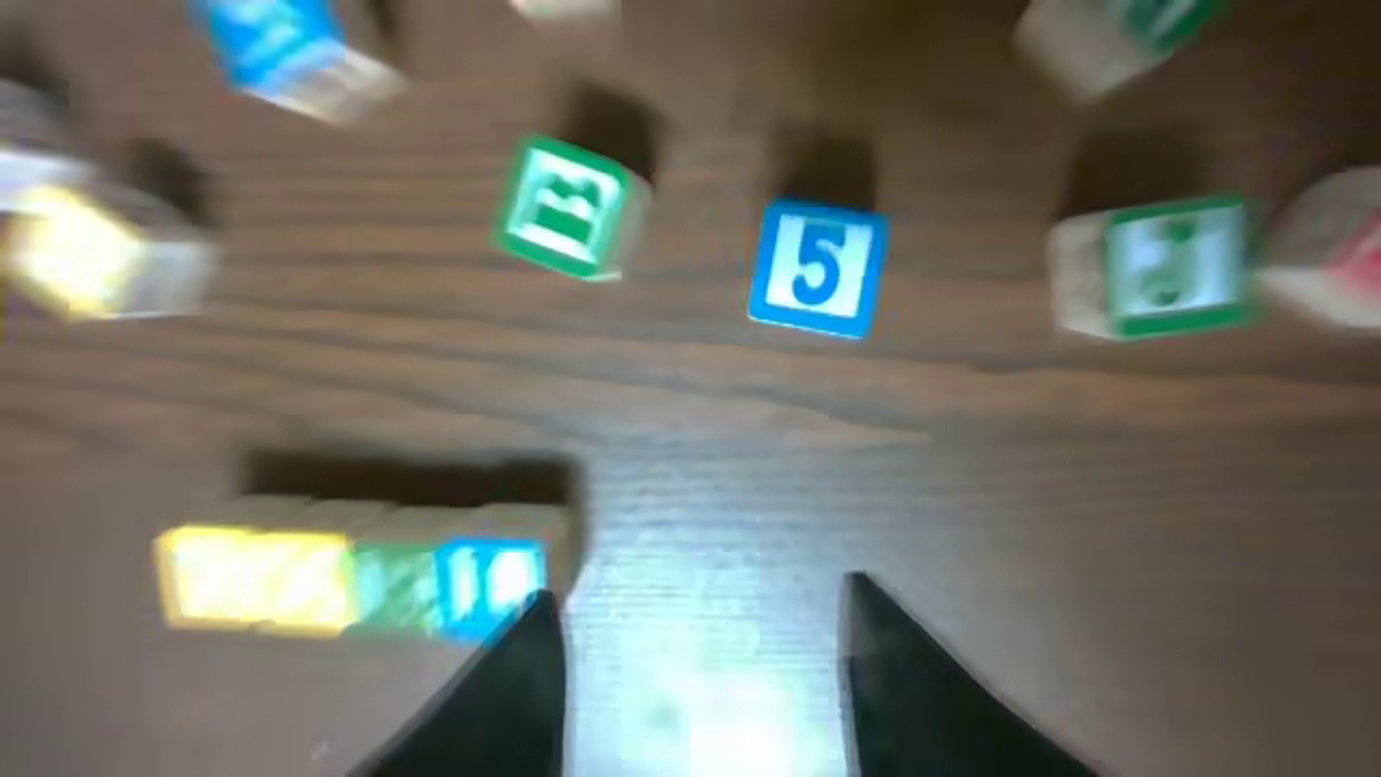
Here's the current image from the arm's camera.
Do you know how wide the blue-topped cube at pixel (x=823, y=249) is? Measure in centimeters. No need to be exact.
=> 3 cm
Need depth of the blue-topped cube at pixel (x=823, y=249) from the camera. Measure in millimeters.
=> 172 mm
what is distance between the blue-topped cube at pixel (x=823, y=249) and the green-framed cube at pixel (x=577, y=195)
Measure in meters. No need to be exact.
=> 0.06 m
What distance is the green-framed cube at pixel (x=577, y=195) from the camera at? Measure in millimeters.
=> 178 mm
